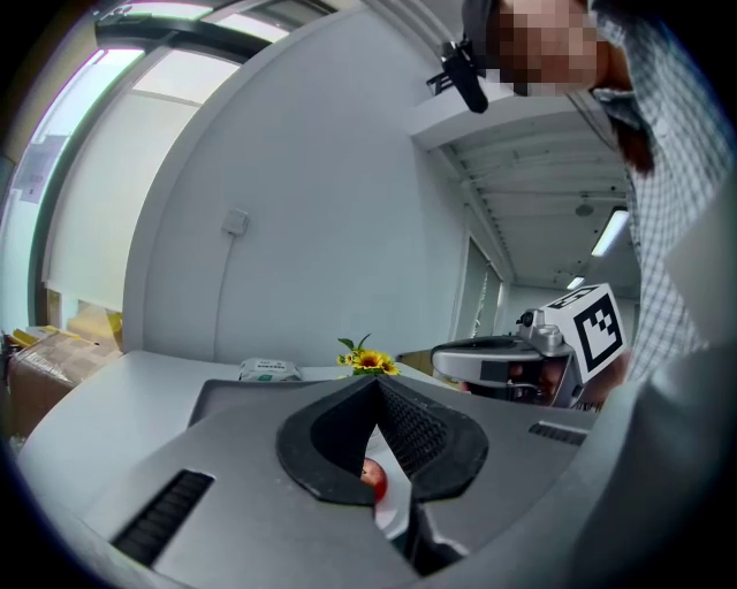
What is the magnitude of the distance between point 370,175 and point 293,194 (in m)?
0.472

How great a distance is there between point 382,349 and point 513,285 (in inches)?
177.36

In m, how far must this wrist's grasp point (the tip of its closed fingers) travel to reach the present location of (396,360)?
1.176

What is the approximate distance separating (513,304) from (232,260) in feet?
17.021

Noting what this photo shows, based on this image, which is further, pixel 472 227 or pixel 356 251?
pixel 472 227

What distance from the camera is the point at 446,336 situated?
167.6cm

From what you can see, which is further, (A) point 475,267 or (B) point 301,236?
(A) point 475,267

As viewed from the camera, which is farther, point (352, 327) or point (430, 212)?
point (430, 212)

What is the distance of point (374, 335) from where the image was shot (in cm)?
102.4

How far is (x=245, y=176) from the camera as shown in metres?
0.511

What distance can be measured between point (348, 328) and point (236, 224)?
68.3 cm

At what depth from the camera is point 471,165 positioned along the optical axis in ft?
4.341

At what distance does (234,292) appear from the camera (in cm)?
55.4

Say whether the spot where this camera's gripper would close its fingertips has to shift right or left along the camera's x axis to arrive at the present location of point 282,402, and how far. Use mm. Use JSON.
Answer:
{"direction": "left", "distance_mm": 46}

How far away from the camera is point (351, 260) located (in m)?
0.867

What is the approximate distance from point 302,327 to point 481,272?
3.039 metres

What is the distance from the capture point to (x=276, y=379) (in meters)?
0.429

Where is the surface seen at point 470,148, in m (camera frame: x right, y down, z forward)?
(0.890, -1.294, 1.150)

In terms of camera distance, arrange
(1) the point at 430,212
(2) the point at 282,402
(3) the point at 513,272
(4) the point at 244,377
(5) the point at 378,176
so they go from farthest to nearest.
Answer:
(3) the point at 513,272, (1) the point at 430,212, (5) the point at 378,176, (4) the point at 244,377, (2) the point at 282,402

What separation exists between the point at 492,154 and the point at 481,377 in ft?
6.278

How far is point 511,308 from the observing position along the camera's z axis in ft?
12.103

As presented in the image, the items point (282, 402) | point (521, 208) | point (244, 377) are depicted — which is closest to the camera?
point (282, 402)

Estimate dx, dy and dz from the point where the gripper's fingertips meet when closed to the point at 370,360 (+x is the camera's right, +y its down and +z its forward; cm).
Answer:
(-0.7, 13.3, 36.0)

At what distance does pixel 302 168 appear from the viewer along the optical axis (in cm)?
64.2

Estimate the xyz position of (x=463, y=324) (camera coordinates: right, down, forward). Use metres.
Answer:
(1.405, 0.463, 2.421)

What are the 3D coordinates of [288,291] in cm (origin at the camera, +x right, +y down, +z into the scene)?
(-33.9, -1.1, 68.5)

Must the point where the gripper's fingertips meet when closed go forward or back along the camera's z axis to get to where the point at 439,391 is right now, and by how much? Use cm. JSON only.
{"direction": "back", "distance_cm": 3.2}
